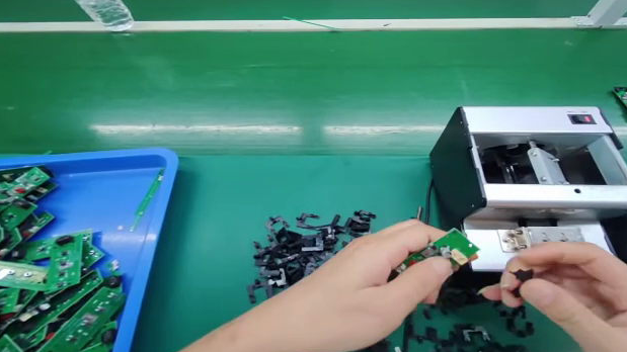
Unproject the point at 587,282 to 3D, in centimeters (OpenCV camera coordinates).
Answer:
(18.1, 9.3, 20.6)

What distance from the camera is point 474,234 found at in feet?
0.939

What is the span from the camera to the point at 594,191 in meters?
0.224

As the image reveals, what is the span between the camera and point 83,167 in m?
0.456

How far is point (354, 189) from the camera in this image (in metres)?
0.406

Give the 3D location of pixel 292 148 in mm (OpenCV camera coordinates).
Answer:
(-29, -54, 454)

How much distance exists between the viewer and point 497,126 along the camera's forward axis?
259mm

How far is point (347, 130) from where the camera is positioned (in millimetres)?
461

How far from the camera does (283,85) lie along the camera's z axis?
0.531 metres

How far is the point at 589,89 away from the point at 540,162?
37.8 centimetres

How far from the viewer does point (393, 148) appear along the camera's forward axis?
0.433 metres

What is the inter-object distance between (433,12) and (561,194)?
1247 millimetres

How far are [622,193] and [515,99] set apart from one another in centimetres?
32.1

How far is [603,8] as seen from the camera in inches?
20.07

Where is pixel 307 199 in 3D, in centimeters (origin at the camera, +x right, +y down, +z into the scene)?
(-0.6, 3.7, 40.7)

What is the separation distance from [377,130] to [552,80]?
1.114ft
